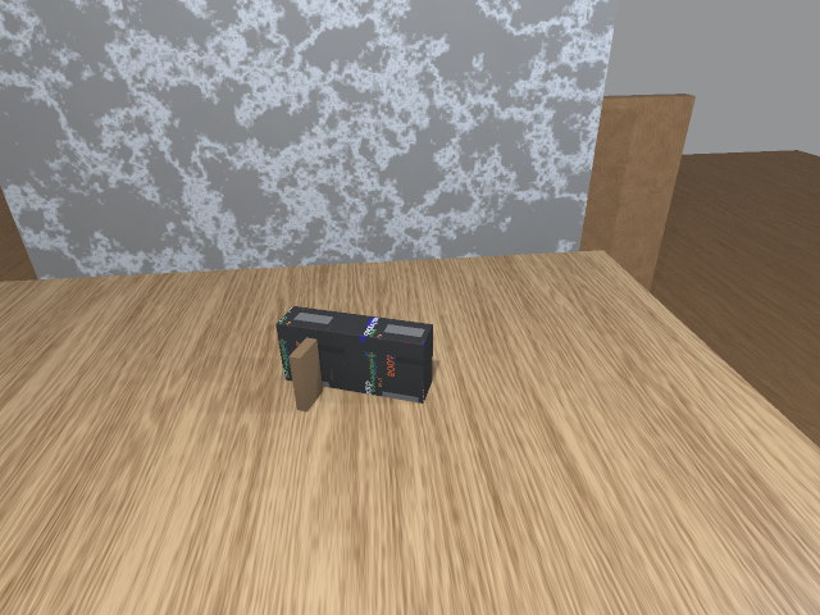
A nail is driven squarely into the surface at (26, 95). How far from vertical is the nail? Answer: About 90 deg
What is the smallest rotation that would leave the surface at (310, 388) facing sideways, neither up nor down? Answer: About 1 deg
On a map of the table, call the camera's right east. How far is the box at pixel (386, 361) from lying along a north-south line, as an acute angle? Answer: About 74 deg
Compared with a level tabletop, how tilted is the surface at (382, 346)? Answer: About 89 deg
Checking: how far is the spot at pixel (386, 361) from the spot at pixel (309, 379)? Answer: About 9 centimeters
